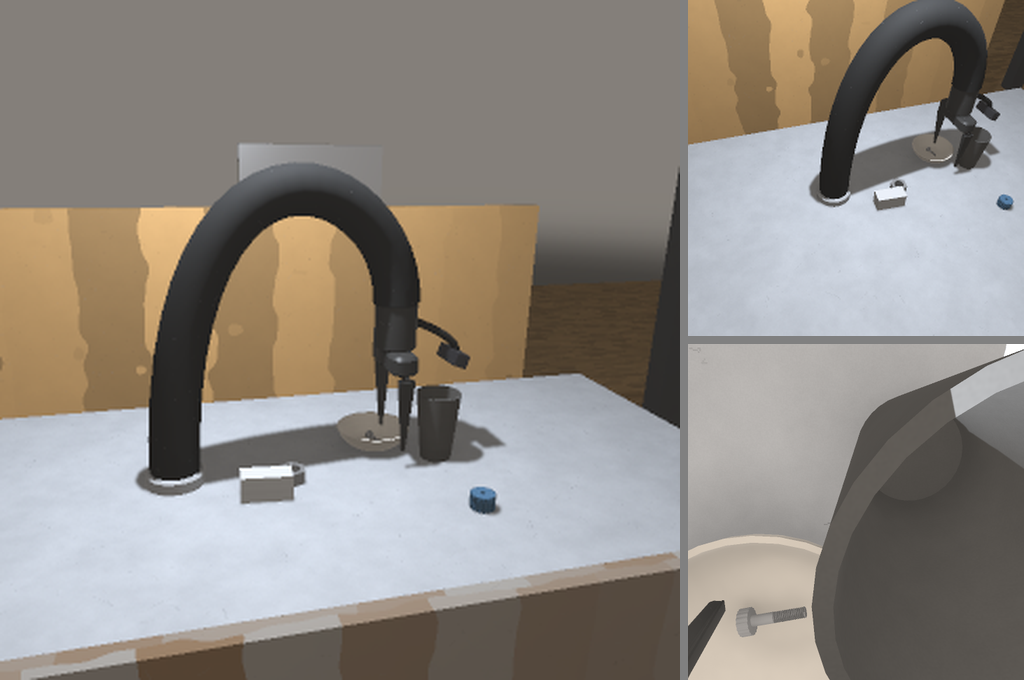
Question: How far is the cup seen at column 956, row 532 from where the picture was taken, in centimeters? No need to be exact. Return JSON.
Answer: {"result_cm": 12}

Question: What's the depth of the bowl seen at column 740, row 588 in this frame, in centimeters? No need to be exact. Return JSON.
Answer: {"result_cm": 17}

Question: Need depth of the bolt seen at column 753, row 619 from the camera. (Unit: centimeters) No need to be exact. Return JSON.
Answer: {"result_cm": 17}

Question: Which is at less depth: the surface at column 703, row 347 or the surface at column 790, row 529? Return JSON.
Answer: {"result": "surface at column 703, row 347"}

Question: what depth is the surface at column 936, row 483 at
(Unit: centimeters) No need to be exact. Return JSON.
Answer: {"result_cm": 15}

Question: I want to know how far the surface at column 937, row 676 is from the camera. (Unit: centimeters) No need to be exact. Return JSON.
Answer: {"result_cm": 7}

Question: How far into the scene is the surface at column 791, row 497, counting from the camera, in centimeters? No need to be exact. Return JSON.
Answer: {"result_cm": 16}

